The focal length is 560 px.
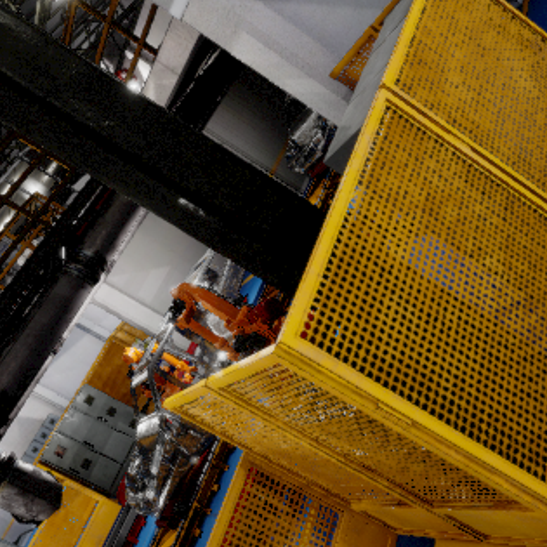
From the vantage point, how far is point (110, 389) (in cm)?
1688

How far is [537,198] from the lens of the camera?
3.95 meters

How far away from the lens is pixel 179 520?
9.14 m

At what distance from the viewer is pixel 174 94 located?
327 inches

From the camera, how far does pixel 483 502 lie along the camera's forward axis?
348 centimetres

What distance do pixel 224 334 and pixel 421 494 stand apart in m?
7.71

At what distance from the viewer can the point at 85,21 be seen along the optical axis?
19.5 metres

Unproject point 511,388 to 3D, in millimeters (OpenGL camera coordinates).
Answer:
(1359, -629, -3281)

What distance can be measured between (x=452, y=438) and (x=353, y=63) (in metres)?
4.35

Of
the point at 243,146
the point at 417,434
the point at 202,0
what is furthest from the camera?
the point at 243,146

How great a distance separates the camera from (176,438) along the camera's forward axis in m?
8.94

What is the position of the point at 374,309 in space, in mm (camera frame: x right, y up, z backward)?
(542, -176, -3037)

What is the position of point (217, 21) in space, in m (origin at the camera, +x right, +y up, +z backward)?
(-0.63, 2.85, -5.94)

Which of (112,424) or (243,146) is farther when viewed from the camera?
(112,424)

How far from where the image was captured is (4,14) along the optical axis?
2891 mm

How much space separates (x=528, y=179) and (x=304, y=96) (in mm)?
3013

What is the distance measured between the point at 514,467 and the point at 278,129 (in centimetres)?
1336

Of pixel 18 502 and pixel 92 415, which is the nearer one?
pixel 18 502

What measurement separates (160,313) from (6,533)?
58.2 ft

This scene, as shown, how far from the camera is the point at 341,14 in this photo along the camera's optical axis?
687cm

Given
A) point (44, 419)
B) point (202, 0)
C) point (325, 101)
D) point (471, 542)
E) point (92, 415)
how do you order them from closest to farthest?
point (471, 542)
point (202, 0)
point (325, 101)
point (92, 415)
point (44, 419)

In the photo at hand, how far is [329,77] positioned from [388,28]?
1421mm

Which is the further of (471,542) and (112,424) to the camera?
(112,424)
